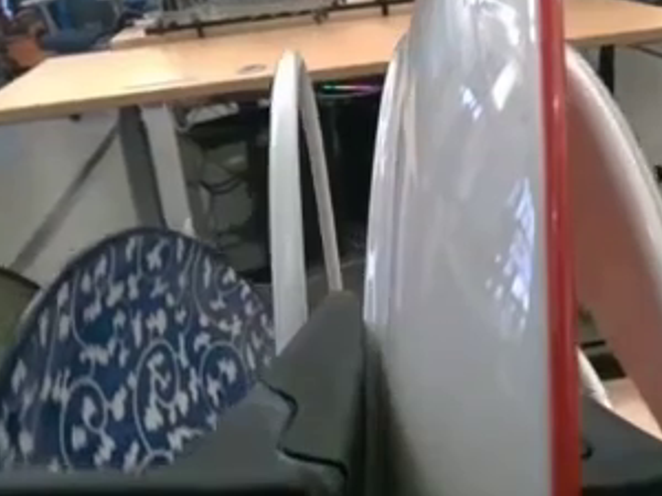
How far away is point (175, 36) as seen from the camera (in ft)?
7.629

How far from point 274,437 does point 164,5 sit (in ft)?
8.629

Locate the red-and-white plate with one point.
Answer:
[482, 214]

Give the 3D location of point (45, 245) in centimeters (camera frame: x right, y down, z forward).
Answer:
(-115.9, -1.1, 289.2)

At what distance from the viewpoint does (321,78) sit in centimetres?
164.0

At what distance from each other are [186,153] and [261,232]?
1.150ft

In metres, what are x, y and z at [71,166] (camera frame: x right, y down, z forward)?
(-1.404, -0.444, 3.835)

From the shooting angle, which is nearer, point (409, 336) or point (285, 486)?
point (285, 486)

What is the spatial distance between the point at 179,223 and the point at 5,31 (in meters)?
3.385

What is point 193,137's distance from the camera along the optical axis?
2.196 meters

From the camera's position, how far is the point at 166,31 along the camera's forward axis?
233.8cm

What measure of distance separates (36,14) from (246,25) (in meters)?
3.180

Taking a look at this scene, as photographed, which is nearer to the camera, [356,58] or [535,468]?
[535,468]

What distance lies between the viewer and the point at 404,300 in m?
0.080

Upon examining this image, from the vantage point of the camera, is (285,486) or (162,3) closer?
(285,486)

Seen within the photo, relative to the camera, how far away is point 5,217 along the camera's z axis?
3.232 m

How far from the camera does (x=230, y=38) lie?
7.122ft

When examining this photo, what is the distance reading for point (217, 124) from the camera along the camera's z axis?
7.144 feet
